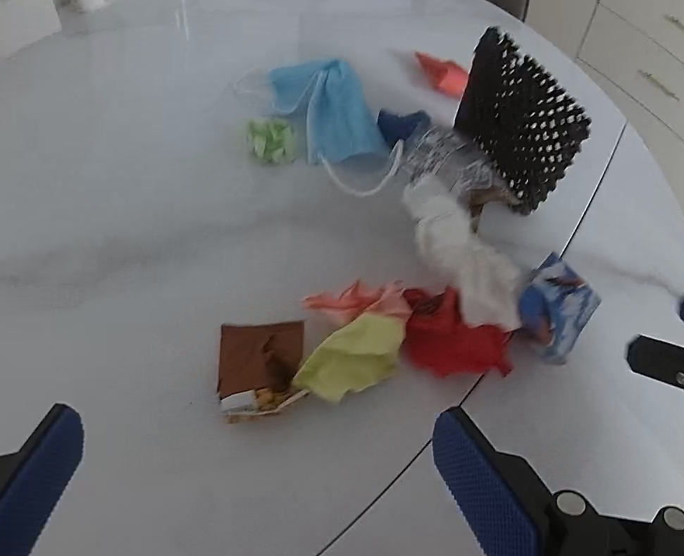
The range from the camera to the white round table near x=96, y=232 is 28.3 cm.
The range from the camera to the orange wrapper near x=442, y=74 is 41.4 cm.
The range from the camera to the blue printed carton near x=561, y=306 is 26.0 cm.
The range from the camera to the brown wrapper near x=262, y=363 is 23.8 cm.
